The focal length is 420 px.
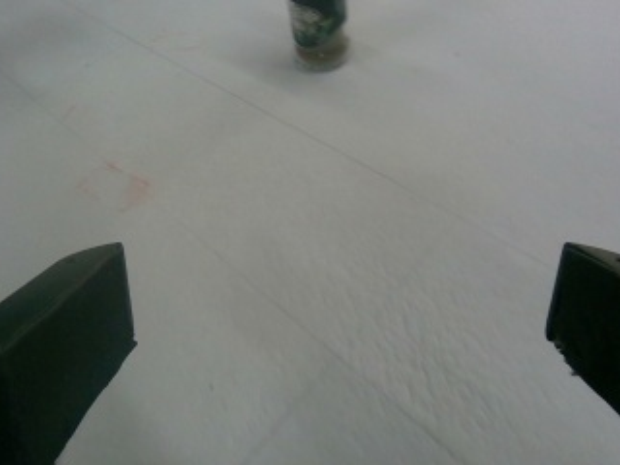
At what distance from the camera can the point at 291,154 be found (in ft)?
0.826

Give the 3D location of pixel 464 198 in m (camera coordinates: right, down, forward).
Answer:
(0.079, -0.017, 0.218)

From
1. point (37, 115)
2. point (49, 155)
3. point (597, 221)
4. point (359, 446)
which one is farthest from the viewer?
point (37, 115)

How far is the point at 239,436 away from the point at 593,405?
0.444 ft

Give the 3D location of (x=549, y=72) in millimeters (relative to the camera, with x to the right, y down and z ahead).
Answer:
(149, -100, 264)

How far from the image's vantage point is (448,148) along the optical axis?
0.239 metres

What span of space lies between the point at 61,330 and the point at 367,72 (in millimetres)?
267

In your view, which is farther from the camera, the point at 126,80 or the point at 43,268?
the point at 126,80

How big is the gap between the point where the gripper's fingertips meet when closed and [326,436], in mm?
89

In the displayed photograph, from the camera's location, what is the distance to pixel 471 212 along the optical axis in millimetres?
213

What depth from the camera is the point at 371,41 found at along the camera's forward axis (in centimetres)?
30.8

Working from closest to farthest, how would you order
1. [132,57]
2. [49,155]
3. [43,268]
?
[43,268], [49,155], [132,57]

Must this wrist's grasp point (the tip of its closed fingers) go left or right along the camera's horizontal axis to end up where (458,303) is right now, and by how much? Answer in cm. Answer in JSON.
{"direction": "right", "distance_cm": 5.9}

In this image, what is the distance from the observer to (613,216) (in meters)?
0.202

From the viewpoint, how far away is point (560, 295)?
86 mm

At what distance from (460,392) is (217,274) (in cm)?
12.2

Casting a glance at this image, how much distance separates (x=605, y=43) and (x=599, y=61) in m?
0.019

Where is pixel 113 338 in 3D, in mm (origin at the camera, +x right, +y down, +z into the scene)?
(-37, 20, 79)

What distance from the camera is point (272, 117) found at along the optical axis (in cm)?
27.3

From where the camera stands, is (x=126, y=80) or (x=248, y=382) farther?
(x=126, y=80)

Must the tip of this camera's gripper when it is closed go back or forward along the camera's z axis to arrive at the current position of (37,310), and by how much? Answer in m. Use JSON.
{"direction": "back", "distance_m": 0.050}

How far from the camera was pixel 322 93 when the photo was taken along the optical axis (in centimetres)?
28.0

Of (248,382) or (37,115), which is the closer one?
(248,382)

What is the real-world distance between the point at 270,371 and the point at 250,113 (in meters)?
0.171

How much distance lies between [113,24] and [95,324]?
0.382 metres

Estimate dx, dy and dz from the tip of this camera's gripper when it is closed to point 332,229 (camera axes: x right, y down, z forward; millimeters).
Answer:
(5, -8, 105)

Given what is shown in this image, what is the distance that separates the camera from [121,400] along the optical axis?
0.181 m
